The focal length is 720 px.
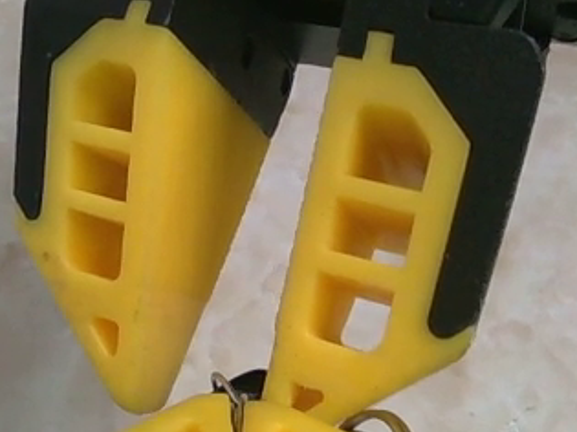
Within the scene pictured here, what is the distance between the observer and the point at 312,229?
0.329 ft

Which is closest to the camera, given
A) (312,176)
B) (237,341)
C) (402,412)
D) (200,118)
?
(312,176)

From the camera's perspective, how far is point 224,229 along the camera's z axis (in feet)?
0.46

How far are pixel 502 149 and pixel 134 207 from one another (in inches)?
2.13

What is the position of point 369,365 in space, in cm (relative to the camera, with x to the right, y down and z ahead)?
(1.1, 2.0, 10.1)

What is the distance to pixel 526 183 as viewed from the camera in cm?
35.8

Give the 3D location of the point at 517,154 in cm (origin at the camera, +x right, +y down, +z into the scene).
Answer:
(2.8, -0.8, 9.1)

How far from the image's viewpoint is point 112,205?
11.1 cm

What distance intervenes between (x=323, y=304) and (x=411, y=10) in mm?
43

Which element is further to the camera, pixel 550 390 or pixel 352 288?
pixel 550 390

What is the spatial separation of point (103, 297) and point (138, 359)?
0.038ft

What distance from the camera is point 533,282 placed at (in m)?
0.31

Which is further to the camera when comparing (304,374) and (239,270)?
(239,270)

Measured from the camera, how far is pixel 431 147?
94 millimetres

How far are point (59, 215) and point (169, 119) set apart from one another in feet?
0.08

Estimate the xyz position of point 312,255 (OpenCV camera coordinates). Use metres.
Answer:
(0.003, 0.005, 0.101)

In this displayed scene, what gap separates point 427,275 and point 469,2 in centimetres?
3.5

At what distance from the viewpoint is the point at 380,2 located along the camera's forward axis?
9.4 centimetres

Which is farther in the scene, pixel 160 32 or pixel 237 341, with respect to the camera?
pixel 237 341

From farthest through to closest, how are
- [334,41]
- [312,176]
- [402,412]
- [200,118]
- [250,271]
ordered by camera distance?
[250,271]
[402,412]
[334,41]
[200,118]
[312,176]

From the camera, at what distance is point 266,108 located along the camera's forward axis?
0.493ft

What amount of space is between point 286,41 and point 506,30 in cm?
6.8

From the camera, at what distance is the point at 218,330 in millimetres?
292
